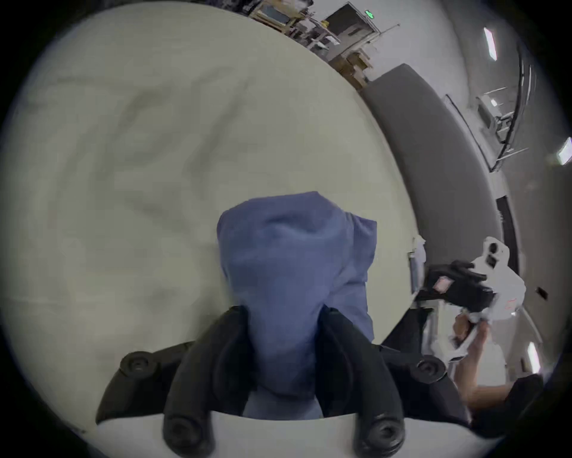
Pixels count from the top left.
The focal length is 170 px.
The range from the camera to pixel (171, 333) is 4 inches.
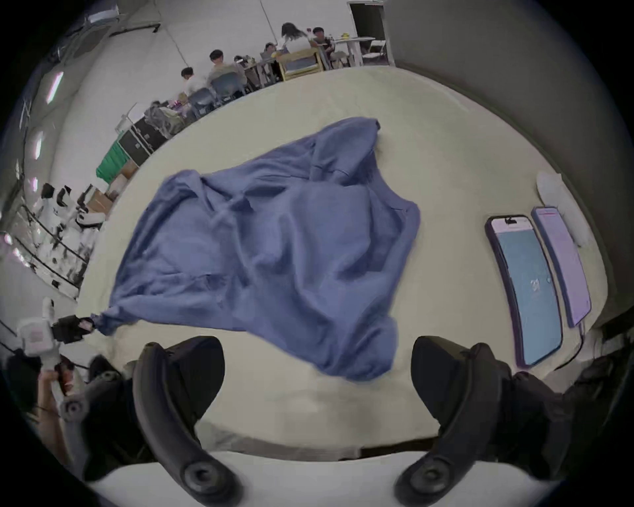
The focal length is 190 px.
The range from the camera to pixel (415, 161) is 8 inches.
